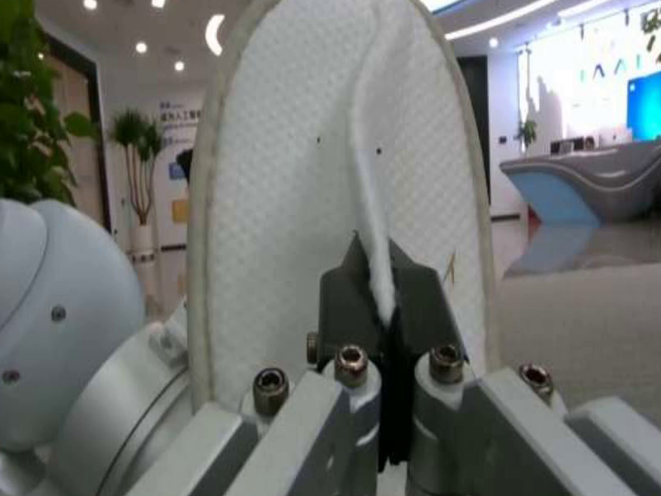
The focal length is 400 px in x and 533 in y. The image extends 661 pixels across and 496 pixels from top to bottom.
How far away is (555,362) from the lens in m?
1.591

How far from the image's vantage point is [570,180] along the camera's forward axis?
597.2cm

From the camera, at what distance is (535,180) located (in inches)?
251.48

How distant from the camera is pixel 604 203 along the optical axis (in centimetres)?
574.6

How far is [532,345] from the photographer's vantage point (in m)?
1.763

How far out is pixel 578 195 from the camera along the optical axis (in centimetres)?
593.1

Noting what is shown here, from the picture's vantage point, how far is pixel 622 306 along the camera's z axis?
2197 millimetres

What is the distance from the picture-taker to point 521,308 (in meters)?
2.318
